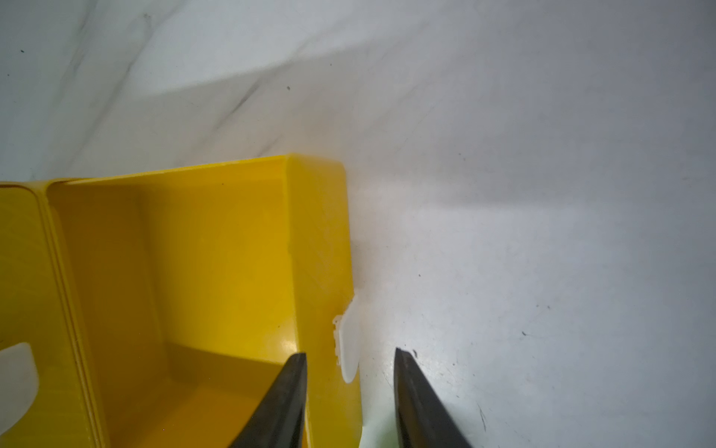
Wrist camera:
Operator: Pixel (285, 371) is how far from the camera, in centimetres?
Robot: 8cm
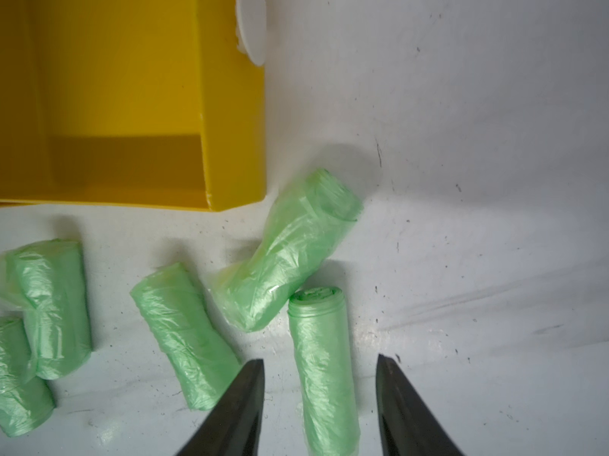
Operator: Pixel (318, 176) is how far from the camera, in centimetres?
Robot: 15cm
